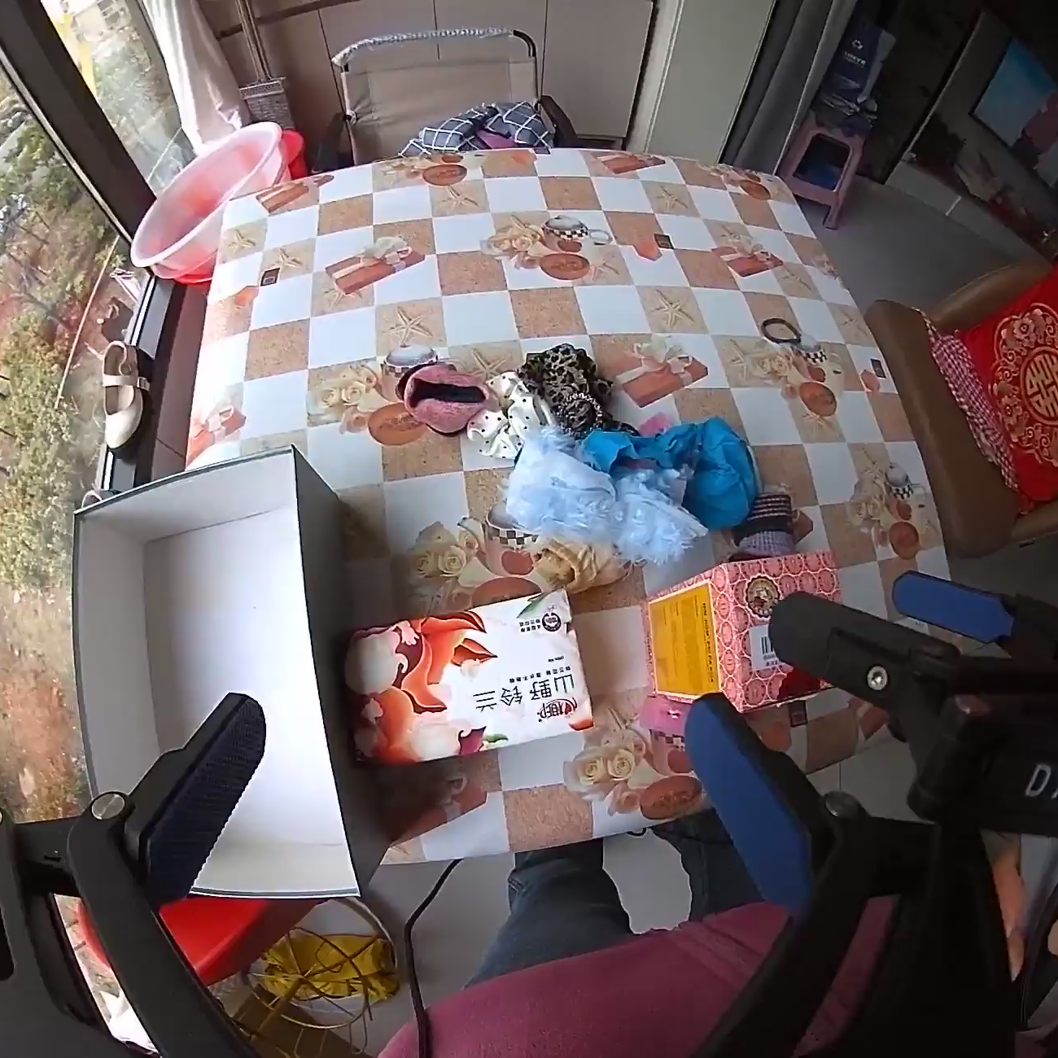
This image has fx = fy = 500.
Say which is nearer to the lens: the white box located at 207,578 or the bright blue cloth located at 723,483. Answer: The bright blue cloth.
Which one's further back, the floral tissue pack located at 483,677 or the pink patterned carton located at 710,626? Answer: The floral tissue pack.
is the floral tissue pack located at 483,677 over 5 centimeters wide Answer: Yes.
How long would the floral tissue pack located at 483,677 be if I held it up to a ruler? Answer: ~14.7 centimeters.
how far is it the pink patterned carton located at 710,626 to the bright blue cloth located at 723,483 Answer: ~13.0 centimeters.
